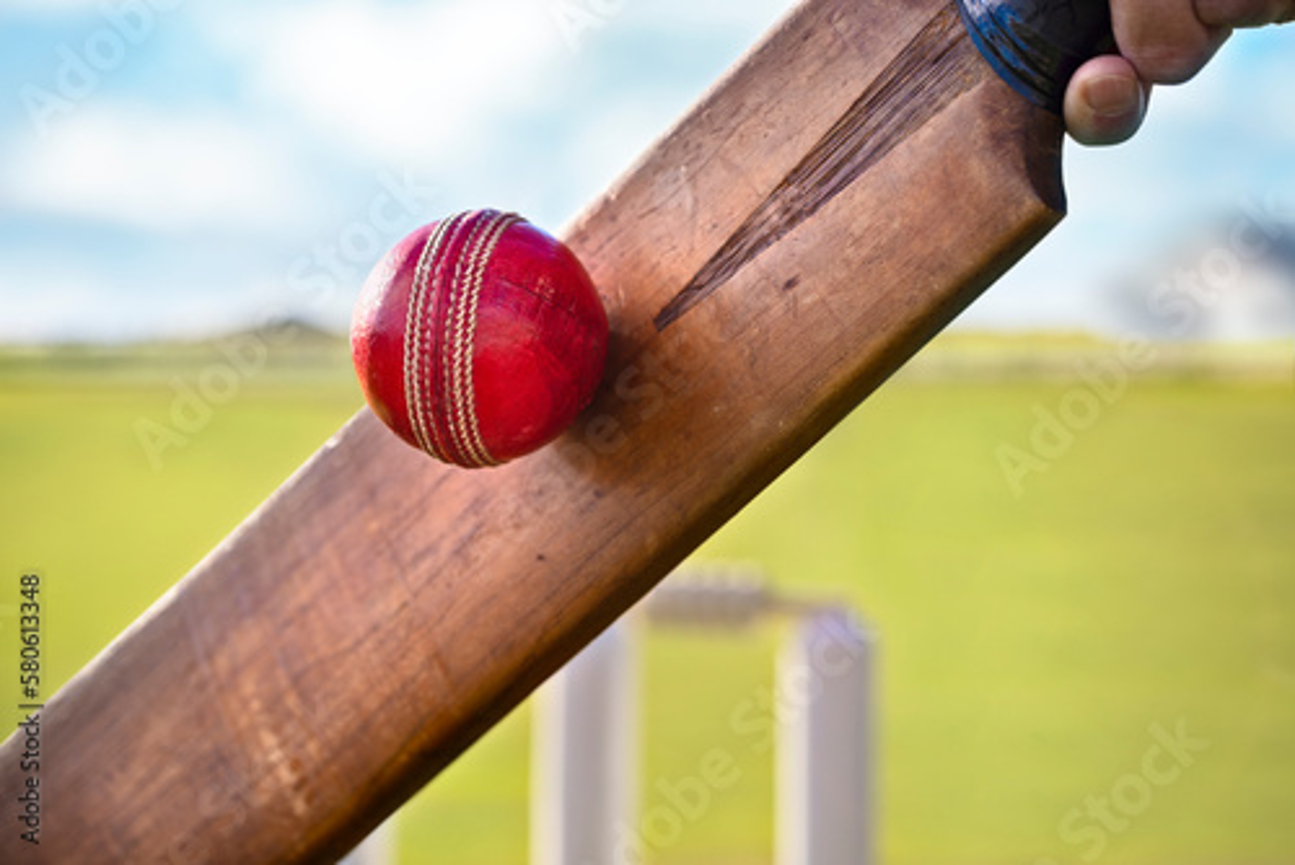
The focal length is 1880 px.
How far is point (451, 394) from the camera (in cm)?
52.7
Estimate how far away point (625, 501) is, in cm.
55.6
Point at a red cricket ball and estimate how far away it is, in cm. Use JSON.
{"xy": [477, 337], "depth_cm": 52.9}
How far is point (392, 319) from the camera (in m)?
0.53
